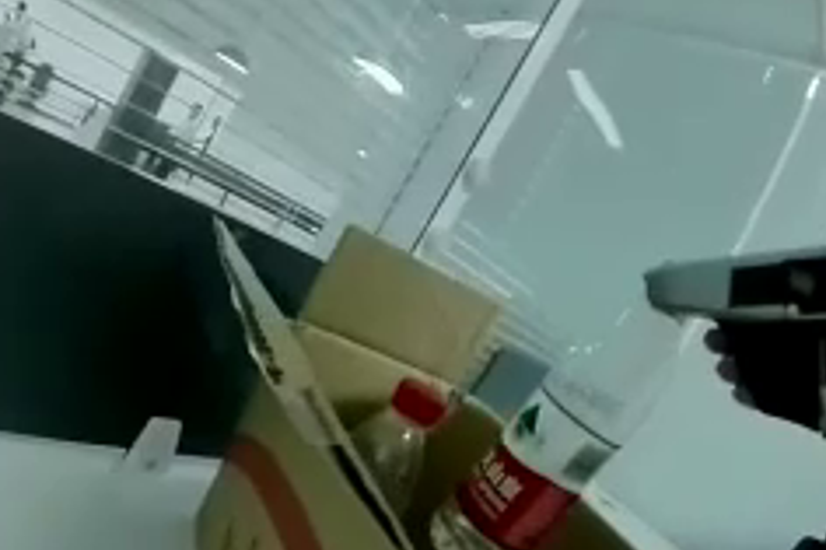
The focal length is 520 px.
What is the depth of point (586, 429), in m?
0.257
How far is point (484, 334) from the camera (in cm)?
47.8
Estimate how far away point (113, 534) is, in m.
0.382
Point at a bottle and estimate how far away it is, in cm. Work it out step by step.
Pixel: (596, 397)
Endpoints: (520, 410), (596, 472)
Apparent size = √((596 - 520)² + (472 - 410)²) = 98 px
True size ≈ 5.3 cm
Distance = focal length · true size / apparent size = 520 · 5.3 / 98 = 28.1 cm
